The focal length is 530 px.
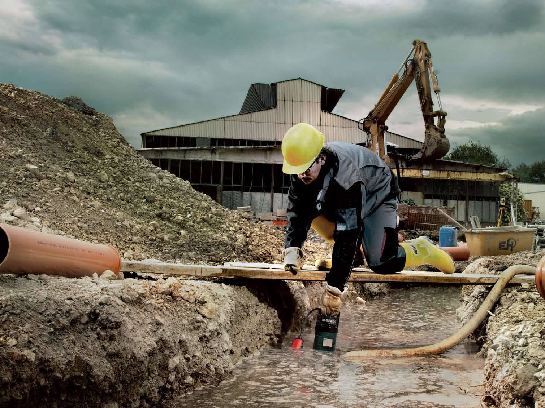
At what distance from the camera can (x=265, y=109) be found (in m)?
24.0

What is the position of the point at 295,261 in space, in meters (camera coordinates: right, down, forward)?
(0.20, 0.51, 4.67)

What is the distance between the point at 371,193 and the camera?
4588 mm

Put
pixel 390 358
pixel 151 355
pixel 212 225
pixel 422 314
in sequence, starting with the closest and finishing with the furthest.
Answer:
pixel 151 355
pixel 390 358
pixel 422 314
pixel 212 225

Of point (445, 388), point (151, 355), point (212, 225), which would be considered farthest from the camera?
point (212, 225)

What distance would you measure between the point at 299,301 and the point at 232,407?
3.34 metres

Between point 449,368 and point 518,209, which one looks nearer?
point 449,368

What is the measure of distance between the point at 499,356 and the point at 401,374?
2.88ft

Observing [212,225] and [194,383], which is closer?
[194,383]

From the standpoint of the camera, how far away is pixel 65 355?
2.80 m

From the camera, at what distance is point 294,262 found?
466cm

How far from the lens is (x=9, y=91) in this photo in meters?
11.6

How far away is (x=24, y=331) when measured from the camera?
268cm

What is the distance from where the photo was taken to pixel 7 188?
769 cm

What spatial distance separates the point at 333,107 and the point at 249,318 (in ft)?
81.0

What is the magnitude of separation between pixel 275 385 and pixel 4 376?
6.67 feet

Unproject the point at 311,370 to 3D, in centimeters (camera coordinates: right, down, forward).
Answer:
(31, 136, 435)

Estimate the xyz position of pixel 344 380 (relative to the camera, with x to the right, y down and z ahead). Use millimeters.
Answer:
(551, 1354, 4102)

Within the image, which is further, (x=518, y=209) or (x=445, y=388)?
(x=518, y=209)

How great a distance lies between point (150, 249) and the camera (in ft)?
25.9

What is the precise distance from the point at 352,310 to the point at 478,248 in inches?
201

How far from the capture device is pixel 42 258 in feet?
12.4

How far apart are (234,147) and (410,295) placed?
36.0 feet
